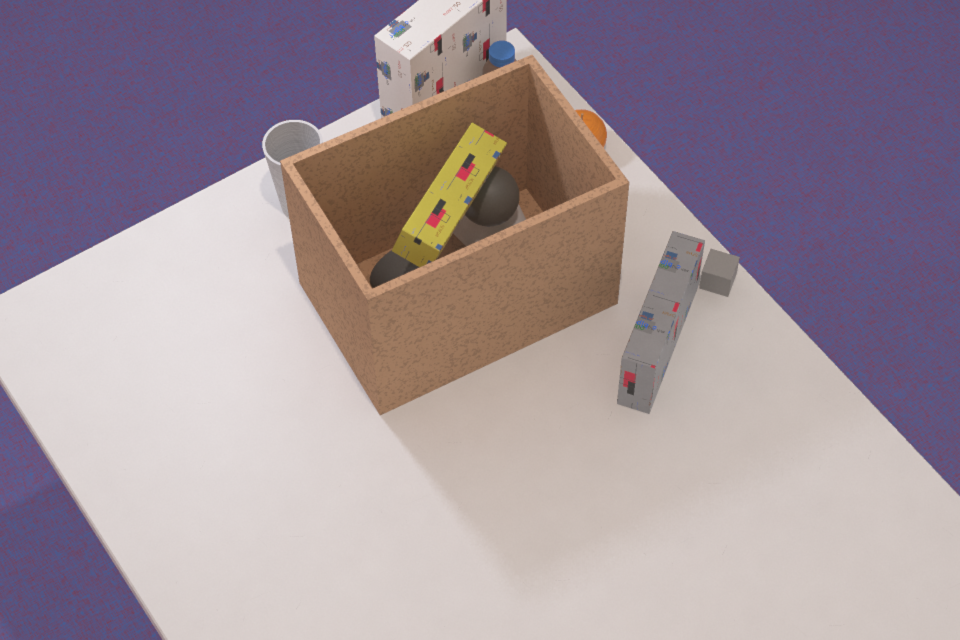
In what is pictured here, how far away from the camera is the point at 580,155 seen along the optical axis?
1925mm

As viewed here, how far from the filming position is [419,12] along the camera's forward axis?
2.044 m

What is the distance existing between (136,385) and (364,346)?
0.914 feet

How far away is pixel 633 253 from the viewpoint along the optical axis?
2.079 m

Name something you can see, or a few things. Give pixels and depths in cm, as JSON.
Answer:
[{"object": "ball", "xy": [495, 199], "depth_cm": 194.8}, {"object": "block", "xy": [719, 272], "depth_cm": 202.2}]

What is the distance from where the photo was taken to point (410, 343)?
188.1 cm

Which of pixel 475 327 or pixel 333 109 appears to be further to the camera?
pixel 333 109

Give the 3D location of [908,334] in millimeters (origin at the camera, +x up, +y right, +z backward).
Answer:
(-24, 711, -3017)

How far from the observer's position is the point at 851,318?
9.959ft

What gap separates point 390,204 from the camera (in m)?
2.016

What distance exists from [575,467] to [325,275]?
33.3cm

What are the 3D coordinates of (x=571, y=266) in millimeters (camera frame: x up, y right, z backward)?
(57, 97, -1927)

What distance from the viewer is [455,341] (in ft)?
6.311

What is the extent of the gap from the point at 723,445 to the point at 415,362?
34.0 cm

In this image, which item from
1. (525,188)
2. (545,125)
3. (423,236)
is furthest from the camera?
(525,188)

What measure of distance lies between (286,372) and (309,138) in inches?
10.70

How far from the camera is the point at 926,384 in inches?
116.62
